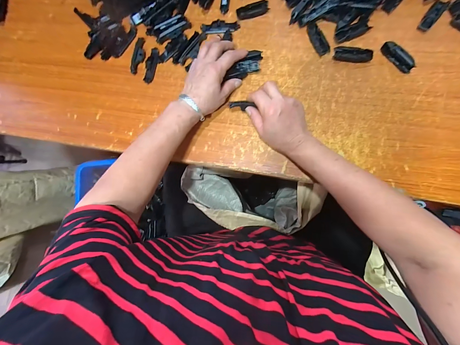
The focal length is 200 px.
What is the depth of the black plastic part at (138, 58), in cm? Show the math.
Edges: (143, 37), (133, 74)
Actual size ≈ 8.2 cm
Size in the image = √((143 - 133)² + (74 - 37)²) = 38 px
Depth = focal length × actual size / size in the image = 200 × 8.2 / 38 = 43.2 cm
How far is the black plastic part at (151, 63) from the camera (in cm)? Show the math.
Edges: (157, 48), (145, 82)
Actual size ≈ 7.9 cm
Size in the image = √((157 - 145)² + (82 - 48)²) = 36 px
Depth = focal length × actual size / size in the image = 200 × 7.9 / 36 = 43.9 cm
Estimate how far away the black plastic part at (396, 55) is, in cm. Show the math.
Edges: (384, 43), (412, 69)
Actual size ≈ 6.8 cm
Size in the image = √((412 - 384)² + (69 - 43)²) = 38 px
Depth = focal length × actual size / size in the image = 200 × 6.8 / 38 = 35.8 cm
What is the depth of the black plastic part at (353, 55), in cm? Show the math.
Edges: (333, 53), (373, 56)
Actual size ≈ 7.3 cm
Size in the image = √((373 - 333)² + (56 - 53)²) = 40 px
Depth = focal length × actual size / size in the image = 200 × 7.3 / 40 = 36.5 cm
